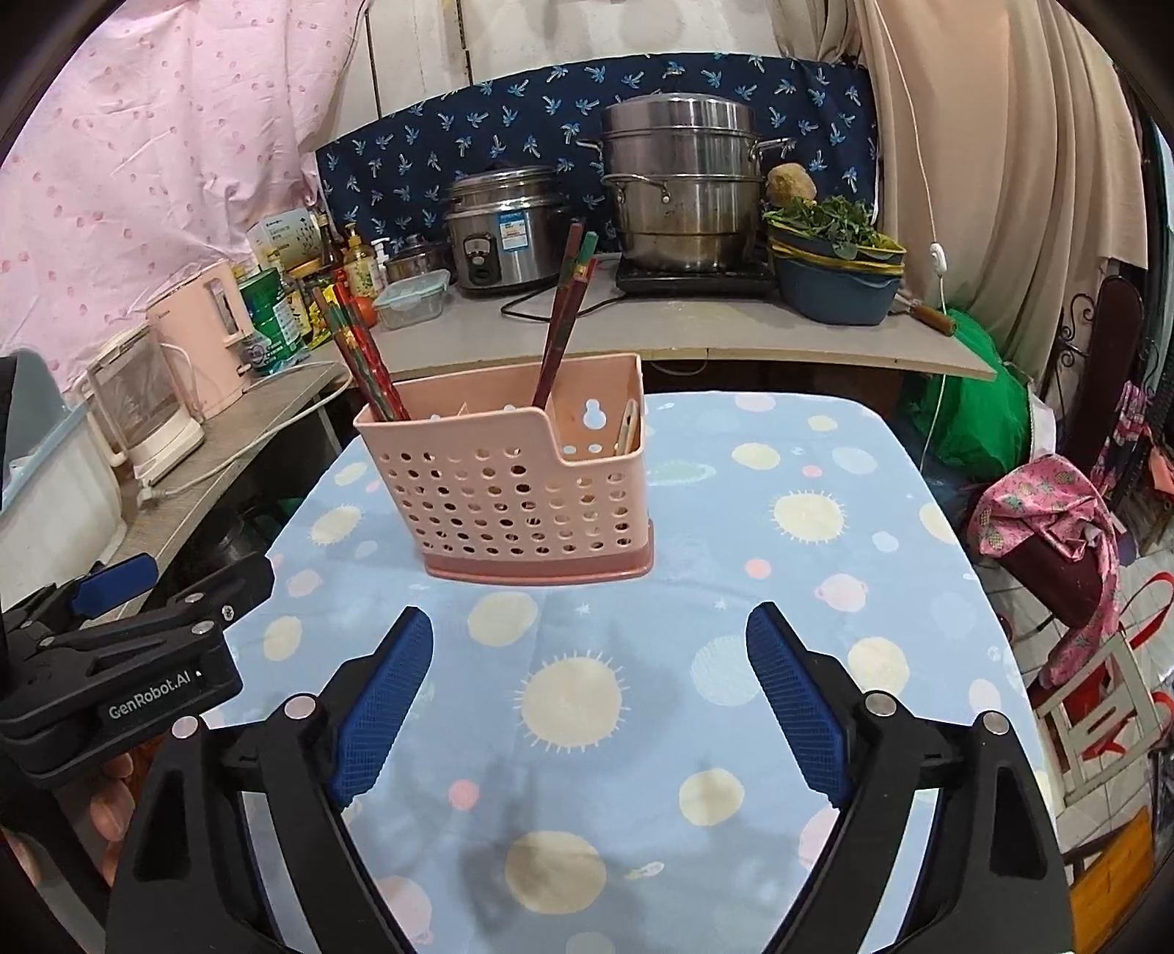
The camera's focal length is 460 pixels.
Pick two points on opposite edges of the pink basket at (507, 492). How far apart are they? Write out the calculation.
Real size: about 15.8 cm
Edge pixels: (495, 367), (515, 583)
Apparent size = sqrt((515 - 495)^2 + (583 - 367)^2) = 217 px
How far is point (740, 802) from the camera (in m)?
0.19
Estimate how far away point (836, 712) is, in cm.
6.4
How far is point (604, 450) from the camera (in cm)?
32.6
